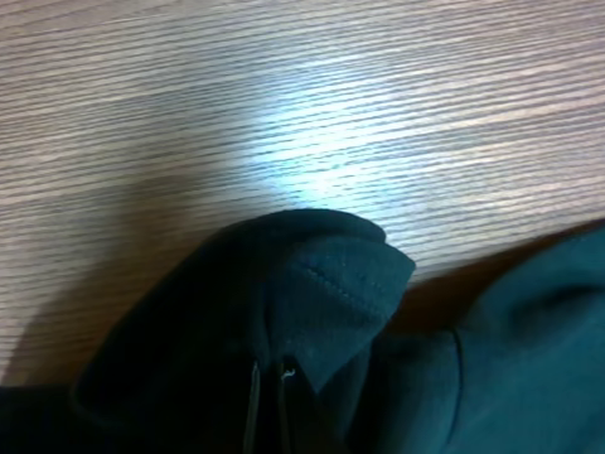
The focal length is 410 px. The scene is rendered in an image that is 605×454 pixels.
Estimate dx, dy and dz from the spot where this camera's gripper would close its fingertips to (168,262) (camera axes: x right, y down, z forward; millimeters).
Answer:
(-62, -15, 117)

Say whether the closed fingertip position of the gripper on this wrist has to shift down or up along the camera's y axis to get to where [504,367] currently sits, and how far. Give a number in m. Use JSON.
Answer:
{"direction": "down", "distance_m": 0.040}

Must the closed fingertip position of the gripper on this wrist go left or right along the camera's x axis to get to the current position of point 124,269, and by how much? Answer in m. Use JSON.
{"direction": "left", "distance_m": 0.085}

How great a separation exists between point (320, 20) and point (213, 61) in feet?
0.193

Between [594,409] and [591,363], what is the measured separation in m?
0.030

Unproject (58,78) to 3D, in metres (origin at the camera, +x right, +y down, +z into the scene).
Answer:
(-0.123, -0.075, 0.195)

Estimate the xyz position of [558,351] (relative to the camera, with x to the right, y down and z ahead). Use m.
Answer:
(0.137, 0.067, 0.231)

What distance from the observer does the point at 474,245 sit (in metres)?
0.236

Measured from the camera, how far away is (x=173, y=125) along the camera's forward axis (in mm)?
206

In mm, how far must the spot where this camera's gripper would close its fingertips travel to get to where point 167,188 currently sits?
140

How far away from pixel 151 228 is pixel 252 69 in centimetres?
9.7

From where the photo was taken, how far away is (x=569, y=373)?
23.8 centimetres

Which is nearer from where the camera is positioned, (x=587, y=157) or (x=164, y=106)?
(x=164, y=106)

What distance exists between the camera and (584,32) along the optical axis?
0.233 meters

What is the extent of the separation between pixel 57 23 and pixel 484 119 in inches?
8.93

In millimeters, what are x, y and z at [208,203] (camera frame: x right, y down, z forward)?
(-50, -12, 212)

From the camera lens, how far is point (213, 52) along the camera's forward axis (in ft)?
0.673

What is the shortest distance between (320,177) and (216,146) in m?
0.057

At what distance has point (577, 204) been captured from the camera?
243 millimetres

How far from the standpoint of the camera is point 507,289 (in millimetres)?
232

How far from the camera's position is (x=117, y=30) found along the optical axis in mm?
197

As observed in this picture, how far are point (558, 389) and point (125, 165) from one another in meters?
0.266

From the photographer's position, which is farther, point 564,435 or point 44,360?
point 564,435

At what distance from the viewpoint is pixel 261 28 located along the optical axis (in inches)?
8.16

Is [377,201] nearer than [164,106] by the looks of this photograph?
No
